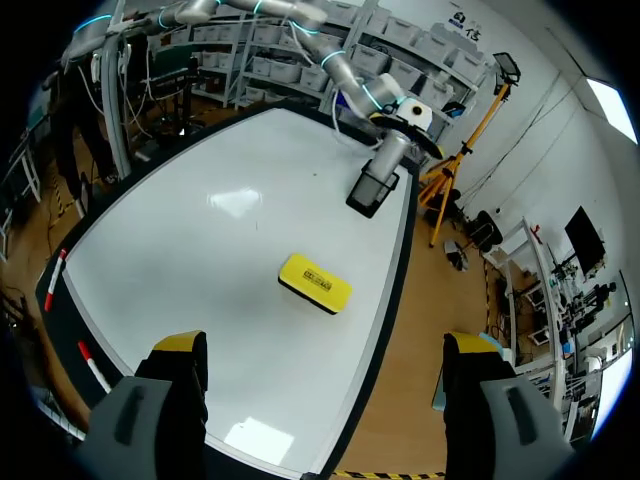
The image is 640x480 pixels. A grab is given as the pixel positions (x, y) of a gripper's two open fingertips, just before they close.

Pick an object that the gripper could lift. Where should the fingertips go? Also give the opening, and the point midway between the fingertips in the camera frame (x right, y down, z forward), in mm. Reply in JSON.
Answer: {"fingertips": [[321, 322], [343, 278]], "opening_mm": 88, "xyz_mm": [12, 86, 325]}

